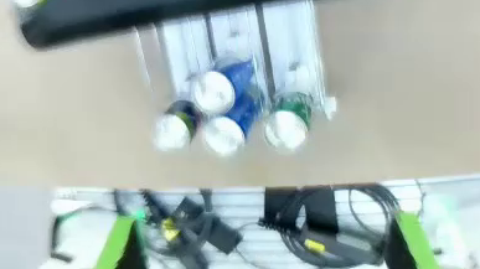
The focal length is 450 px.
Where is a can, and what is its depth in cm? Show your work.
Pixel: (218, 87)
Endpoints: (211, 70), (236, 95)
Apparent span = √((236 − 211)² + (95 − 70)²) = 35 px
True span ≈ 4.0 cm
Depth = focal length × true span / apparent span = 450 × 4.0 / 35 = 51.4 cm
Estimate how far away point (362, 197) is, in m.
0.830
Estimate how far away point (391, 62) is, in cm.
59.7
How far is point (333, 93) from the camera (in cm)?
62.5
